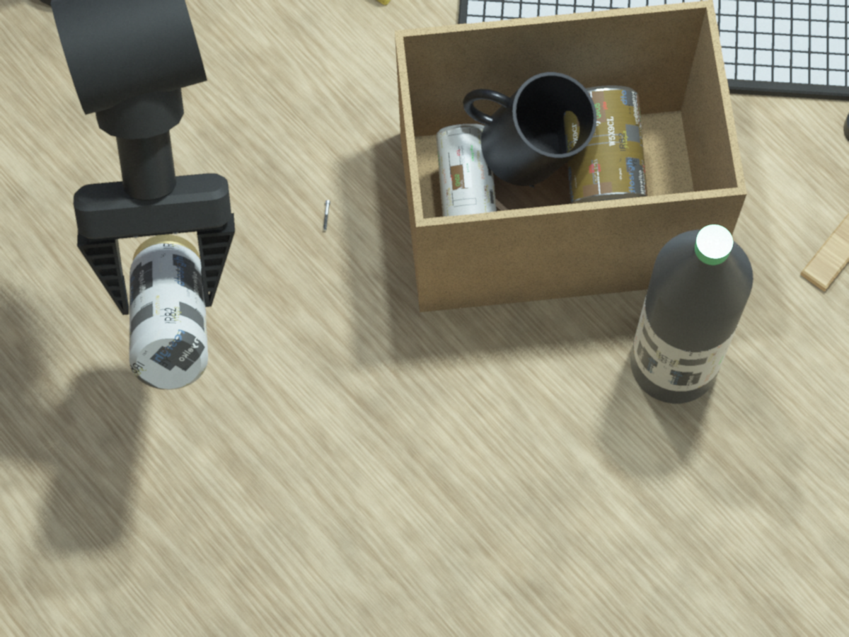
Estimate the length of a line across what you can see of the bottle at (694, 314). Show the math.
Real size ~ 8.5 cm
Opposite edges: (645, 298), (736, 328)
Size in pixels = sqrt((736 - 645)**2 + (328 - 298)**2) = 96 px
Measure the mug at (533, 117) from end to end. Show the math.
Real size ~ 8.9 cm
Opposite edges: (521, 86), (555, 171)
Size in pixels = sqrt((555 - 521)**2 + (171 - 86)**2) = 92 px
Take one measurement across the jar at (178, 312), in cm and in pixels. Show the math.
Real size ~ 6.5 cm
Opposite edges: (129, 312), (205, 312)
Size in pixels = 205 - 129 = 76 px
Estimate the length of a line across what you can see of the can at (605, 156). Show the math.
Real size ~ 11.0 cm
Opposite edges: (599, 86), (609, 199)
Size in pixels = sqrt((609 - 599)**2 + (199 - 86)**2) = 113 px
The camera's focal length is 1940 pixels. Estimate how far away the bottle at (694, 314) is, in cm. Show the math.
Distance = focal length * real size / size in pixels = 1940 * 8.5 / 96 = 171.8 cm
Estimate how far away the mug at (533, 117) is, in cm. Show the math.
Distance = focal length * real size / size in pixels = 1940 * 8.9 / 92 = 187.7 cm
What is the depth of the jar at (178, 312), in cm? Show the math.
Distance = focal length * real size / size in pixels = 1940 * 6.5 / 76 = 165.9 cm
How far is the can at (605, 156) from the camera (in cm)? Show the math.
Distance = focal length * real size / size in pixels = 1940 * 11.0 / 113 = 188.8 cm
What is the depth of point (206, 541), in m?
1.869
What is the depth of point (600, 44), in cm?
186.2
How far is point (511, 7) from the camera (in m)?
2.047
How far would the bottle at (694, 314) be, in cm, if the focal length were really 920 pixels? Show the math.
Distance = focal length * real size / size in pixels = 920 * 8.5 / 96 = 81.5 cm
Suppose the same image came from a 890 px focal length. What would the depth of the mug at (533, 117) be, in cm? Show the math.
Distance = focal length * real size / size in pixels = 890 * 8.9 / 92 = 86.1 cm
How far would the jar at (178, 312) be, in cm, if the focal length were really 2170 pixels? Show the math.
Distance = focal length * real size / size in pixels = 2170 * 6.5 / 76 = 185.6 cm
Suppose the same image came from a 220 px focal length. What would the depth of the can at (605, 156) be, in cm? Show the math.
Distance = focal length * real size / size in pixels = 220 * 11.0 / 113 = 21.4 cm
